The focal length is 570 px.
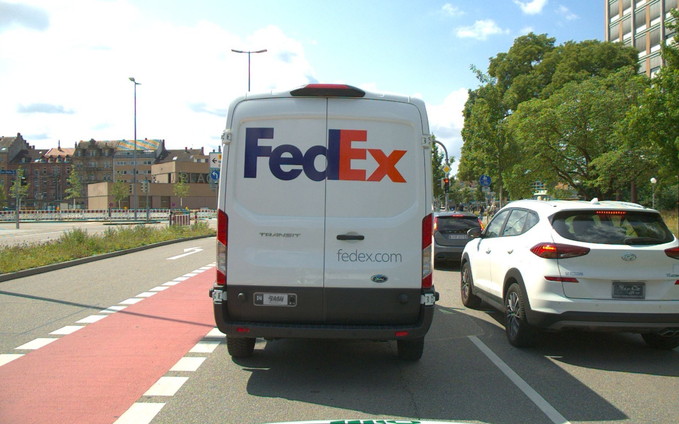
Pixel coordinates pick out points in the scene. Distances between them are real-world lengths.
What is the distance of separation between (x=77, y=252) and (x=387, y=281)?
512 inches

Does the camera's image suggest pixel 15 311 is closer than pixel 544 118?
Yes

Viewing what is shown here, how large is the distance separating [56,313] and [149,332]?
2.03 metres

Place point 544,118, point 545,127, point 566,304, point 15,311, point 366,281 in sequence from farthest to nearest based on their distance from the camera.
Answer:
point 545,127, point 544,118, point 15,311, point 566,304, point 366,281

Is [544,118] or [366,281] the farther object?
[544,118]

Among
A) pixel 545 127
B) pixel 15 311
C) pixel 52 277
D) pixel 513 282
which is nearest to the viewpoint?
pixel 513 282

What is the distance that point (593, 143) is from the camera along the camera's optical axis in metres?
34.8

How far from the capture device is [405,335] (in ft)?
15.9

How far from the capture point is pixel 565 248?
5894mm

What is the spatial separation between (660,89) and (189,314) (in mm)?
18170

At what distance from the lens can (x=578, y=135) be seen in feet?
103

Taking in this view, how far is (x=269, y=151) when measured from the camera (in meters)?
4.97

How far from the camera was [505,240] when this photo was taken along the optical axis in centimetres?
738

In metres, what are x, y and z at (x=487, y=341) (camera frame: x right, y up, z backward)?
(1.69, -1.52, -6.80)

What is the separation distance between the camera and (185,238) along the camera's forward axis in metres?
23.6

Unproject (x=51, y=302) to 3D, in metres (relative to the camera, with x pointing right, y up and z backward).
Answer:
(-4.58, -1.41, -8.93)

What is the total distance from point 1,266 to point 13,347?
6.72 m

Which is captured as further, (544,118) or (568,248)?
(544,118)

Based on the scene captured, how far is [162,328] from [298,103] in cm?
368

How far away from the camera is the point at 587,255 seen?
586 cm

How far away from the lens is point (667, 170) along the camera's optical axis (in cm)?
1811

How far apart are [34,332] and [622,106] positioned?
29251 mm

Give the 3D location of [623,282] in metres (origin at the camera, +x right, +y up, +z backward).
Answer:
(2.84, -0.71, -5.82)
